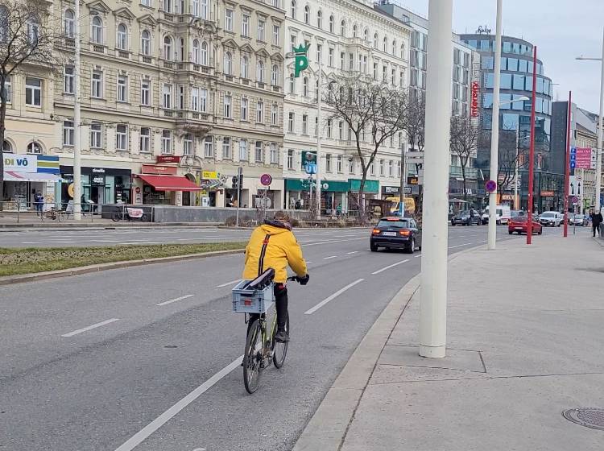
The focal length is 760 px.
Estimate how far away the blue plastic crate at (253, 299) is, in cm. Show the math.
Endpoints: (231, 297), (274, 297)
Actual size ≈ 37.5 cm
Apparent size = 274 - 231 = 43 px
Depth = focal length · actual size / apparent size = 760 · 37.5 / 43 = 662.8 cm
